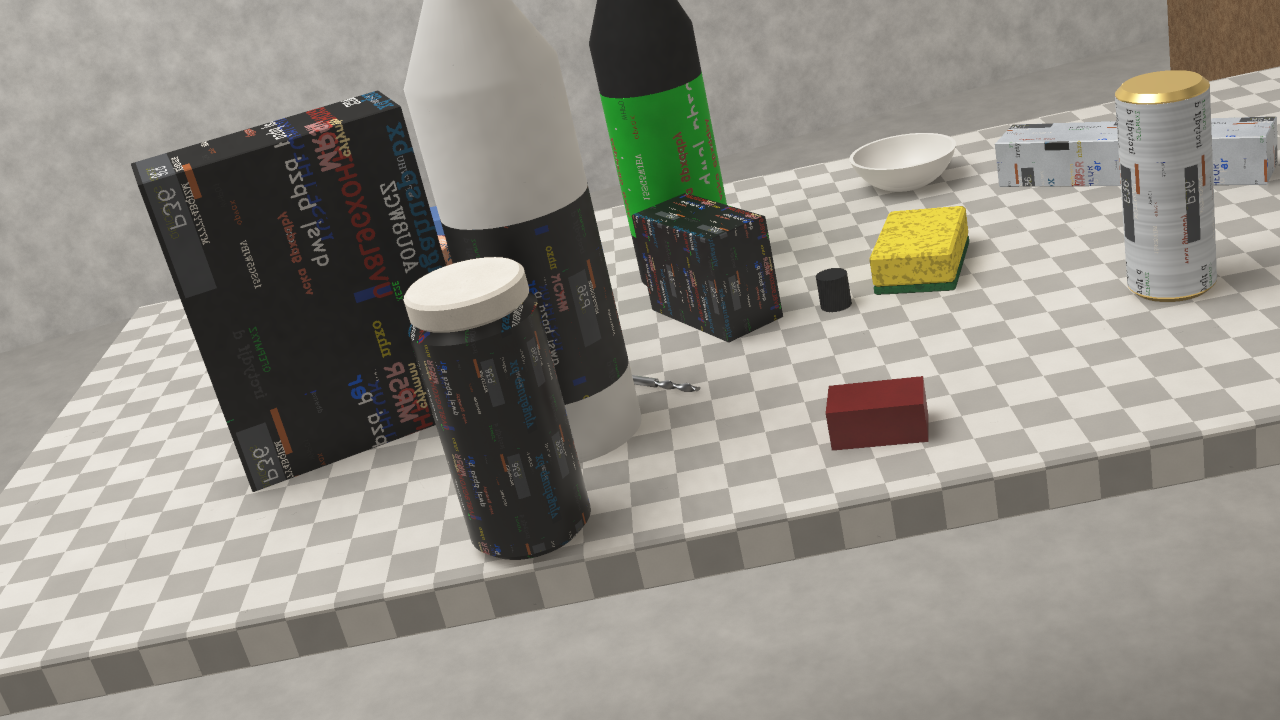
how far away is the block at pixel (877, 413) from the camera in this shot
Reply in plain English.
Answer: Along the camera's viewing axis, the block at pixel (877, 413) is 0.781 metres out.
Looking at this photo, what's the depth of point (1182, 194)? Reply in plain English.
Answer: Looking through the camera, point (1182, 194) is about 0.840 metres away.
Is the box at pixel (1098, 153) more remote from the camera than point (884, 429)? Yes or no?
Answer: yes
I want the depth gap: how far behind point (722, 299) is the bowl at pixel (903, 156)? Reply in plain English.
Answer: From the camera, the bowl at pixel (903, 156) is more distant than point (722, 299) by 0.245 metres.
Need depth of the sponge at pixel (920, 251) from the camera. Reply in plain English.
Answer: In this image, the depth of the sponge at pixel (920, 251) is roughly 0.954 metres.
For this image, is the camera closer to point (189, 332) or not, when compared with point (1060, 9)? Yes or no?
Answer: yes
